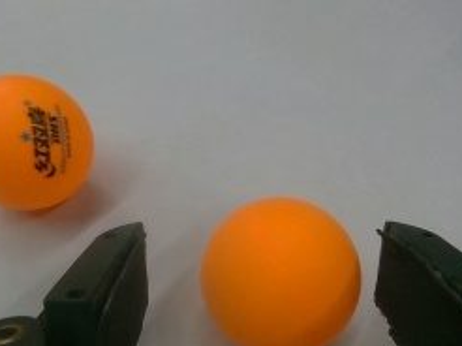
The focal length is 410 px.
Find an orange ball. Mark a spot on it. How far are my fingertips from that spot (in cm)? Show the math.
Where the fingertips would meet: pixel (258, 252), depth ≈ 11.4 cm
Orange ball: pixel (280, 266), depth ≈ 8.8 cm
Forward = object depth - fingertip depth = 8.8 - 11.4 = -2.6 cm
Right of the fingertips ≈ 0.3 cm
Down from the fingertips ≈ 0.1 cm
Straight-line distance = sqrt(forward^2 + right^2 + down^2) = sqrt((-2.6)^2 + 0.3^2 + 0.1^2) = 2.6 cm
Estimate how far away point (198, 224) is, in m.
0.139
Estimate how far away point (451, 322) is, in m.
0.070
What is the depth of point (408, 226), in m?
0.093
